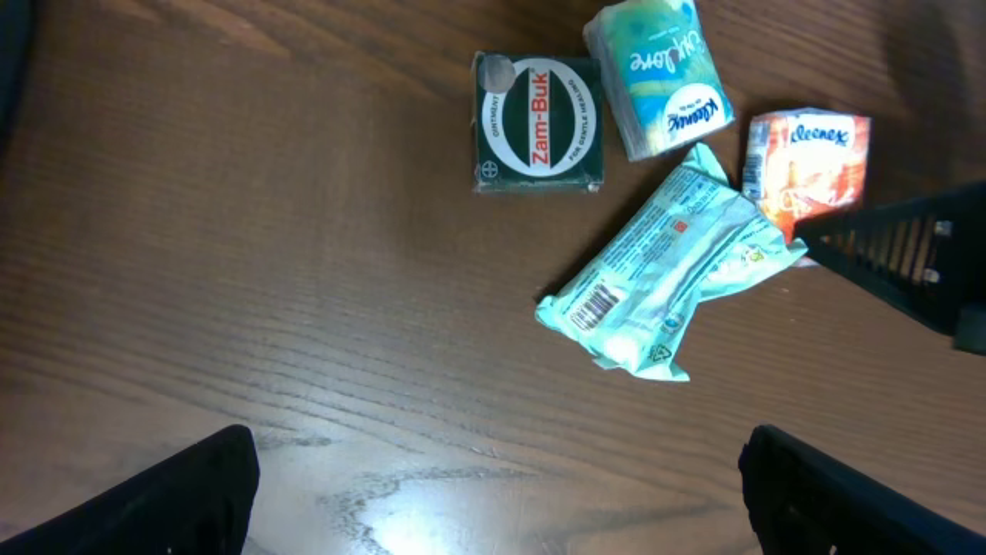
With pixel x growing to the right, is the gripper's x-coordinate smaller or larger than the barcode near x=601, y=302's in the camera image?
smaller
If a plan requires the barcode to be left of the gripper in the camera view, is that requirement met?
no
